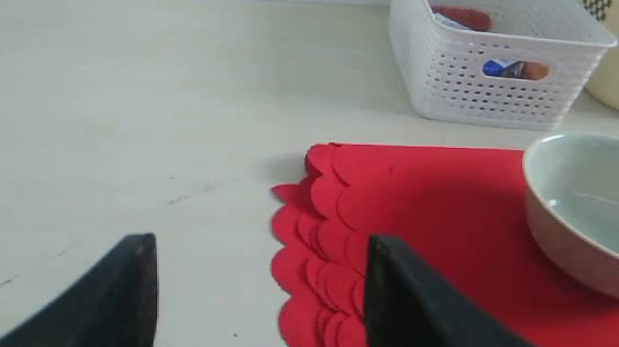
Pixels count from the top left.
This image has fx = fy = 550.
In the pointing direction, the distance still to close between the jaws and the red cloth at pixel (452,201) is 24.5 centimetres.
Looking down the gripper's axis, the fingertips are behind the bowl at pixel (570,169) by 24.7 centimetres.
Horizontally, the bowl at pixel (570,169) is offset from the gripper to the right.
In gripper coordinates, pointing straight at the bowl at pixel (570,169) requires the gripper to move down.
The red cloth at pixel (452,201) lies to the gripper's right.
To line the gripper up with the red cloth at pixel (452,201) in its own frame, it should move 13.4 centimetres right and 11.4 centimetres down.
